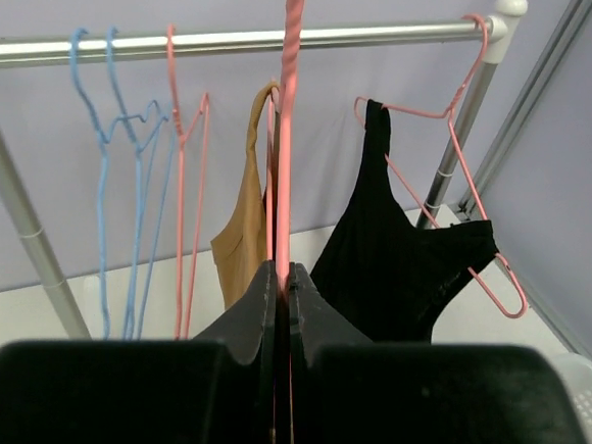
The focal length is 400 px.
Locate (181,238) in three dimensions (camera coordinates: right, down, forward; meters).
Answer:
(-0.213, 0.031, 0.737)

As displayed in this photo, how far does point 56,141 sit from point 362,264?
1.607 ft

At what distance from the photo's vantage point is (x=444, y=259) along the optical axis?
1.690ft

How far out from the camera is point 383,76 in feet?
2.121

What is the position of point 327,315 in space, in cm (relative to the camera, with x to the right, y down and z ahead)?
(0.7, 2.2, 9.3)

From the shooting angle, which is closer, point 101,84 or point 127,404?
point 127,404

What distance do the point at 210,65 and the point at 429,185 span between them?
0.583 metres

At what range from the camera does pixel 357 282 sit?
0.682 m

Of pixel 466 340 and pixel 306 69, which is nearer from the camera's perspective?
pixel 306 69

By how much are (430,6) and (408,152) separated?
287mm

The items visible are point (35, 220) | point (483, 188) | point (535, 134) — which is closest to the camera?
point (35, 220)

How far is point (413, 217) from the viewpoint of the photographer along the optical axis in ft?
3.074

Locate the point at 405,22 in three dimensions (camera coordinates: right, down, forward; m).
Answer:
(0.102, -0.185, 0.367)

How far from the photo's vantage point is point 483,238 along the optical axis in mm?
411

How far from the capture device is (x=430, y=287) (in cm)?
54.6

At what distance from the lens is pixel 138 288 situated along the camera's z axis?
2.406 ft

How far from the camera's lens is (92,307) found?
67.5 centimetres

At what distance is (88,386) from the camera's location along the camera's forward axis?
0.032m

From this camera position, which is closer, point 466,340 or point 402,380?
point 402,380

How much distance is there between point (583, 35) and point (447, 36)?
484mm

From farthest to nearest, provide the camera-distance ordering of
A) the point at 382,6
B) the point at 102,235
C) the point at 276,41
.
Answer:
the point at 102,235
the point at 382,6
the point at 276,41

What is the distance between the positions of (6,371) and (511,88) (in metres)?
0.911

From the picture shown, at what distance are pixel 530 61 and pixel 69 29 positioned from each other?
0.763 meters
